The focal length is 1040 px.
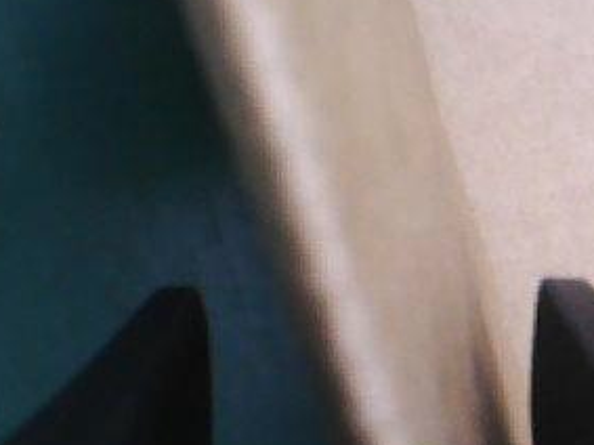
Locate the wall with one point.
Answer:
[334,162]

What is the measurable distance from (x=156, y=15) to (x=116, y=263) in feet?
0.145

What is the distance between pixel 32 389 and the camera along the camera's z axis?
19.0 centimetres

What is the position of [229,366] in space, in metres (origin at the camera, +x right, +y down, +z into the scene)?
(-0.012, 0.026, 0.194)

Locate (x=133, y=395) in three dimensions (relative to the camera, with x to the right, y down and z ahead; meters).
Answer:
(-0.014, 0.015, 0.094)

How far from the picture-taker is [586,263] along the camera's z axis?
19.5cm

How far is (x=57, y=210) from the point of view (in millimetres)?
178

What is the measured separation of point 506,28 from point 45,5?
7.7cm

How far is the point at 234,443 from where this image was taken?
0.658 feet

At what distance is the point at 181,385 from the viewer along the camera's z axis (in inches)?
4.13

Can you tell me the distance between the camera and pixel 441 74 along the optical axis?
6.95 inches

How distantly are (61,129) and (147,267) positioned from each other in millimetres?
29

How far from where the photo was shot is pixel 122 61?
16.9cm

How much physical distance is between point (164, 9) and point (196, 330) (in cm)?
7.3

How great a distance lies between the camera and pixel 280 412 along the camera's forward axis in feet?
0.655
